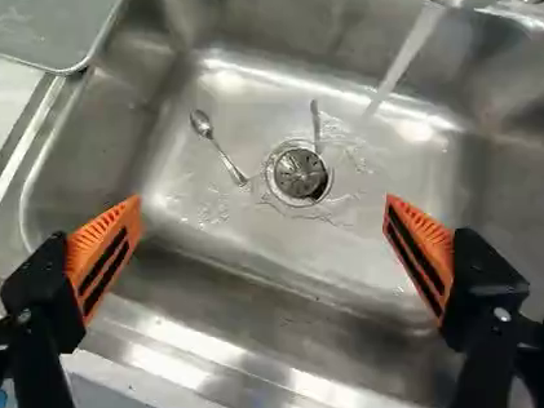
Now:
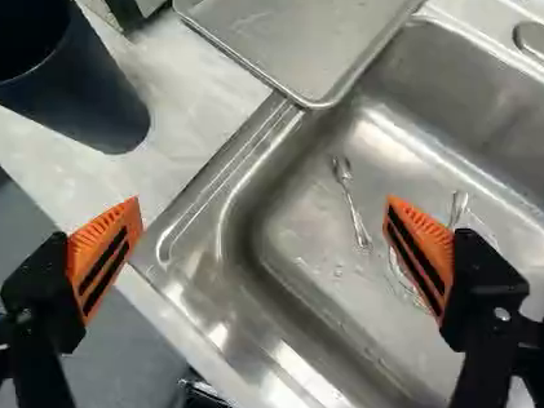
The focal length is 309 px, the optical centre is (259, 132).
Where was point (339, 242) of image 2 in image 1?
[218, 189]
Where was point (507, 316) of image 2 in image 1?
on the gripper
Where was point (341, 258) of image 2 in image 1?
[225, 203]
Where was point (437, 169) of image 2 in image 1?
[288, 89]
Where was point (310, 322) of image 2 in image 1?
[203, 270]
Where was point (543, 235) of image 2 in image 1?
[394, 110]
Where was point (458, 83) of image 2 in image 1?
[250, 1]
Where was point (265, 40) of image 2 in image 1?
[27, 27]
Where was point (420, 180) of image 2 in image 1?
[276, 104]
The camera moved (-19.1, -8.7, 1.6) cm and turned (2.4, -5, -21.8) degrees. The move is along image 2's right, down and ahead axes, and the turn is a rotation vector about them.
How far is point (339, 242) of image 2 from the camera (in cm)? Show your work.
Same point in image 1: (218, 189)
Lens distortion: small
With the camera's turn undone = (218, 189) rotated by (-2.4, 5, 21.8) degrees = (224, 187)
Parallax in x = 224 − 339 = -115 px
Pixels from centre = 224 − 259 = -35 px
Depth = (focal length × move right − pixels from centre × move ahead) / parallax = (309 × (-19.1) − (-35) × 1.6) / (-115) = (-5901.9 − (-56)) / (-115) = -5845.9 / (-115) = 50.8 cm
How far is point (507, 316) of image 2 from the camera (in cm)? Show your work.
Same point in image 1: it moves with the camera, so can't triangulate
Depth ≈ 10.2 cm
